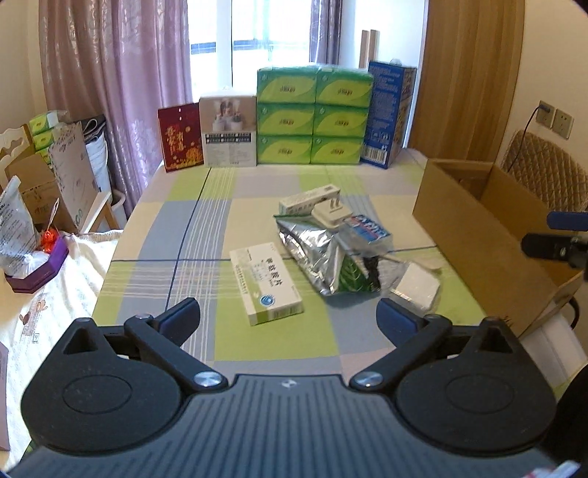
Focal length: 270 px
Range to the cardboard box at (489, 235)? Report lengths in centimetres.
32.1 cm
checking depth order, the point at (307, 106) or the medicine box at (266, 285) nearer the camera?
The medicine box at (266, 285)
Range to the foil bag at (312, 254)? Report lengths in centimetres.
39.5 cm
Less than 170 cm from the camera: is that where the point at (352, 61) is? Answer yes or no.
Yes
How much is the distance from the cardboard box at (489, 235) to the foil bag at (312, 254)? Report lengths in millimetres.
267 mm
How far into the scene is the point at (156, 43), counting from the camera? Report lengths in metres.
1.060 m
